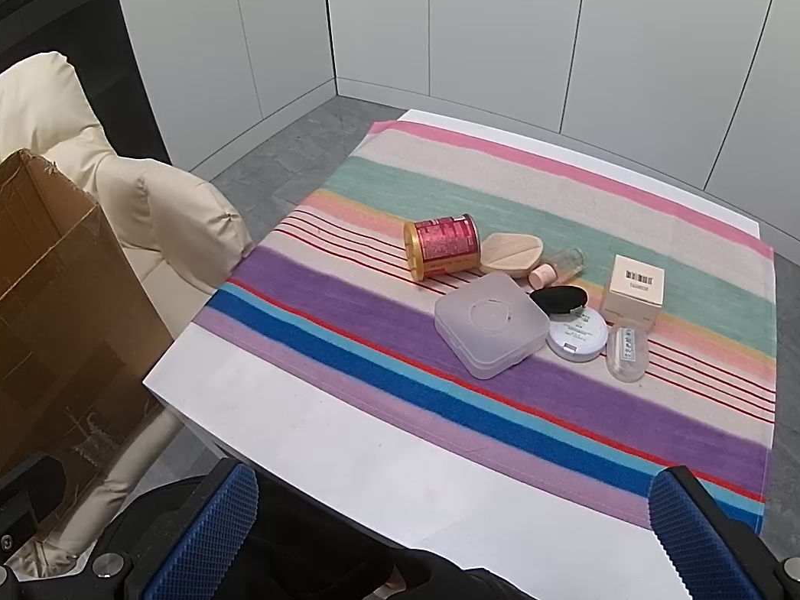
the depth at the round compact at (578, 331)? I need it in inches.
16.0

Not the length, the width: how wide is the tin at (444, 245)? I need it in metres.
0.068

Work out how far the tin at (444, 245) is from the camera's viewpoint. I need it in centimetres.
42.3

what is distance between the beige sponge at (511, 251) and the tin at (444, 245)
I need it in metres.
0.072

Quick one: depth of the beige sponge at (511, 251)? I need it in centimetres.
45.5

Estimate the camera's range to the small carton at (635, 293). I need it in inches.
15.7

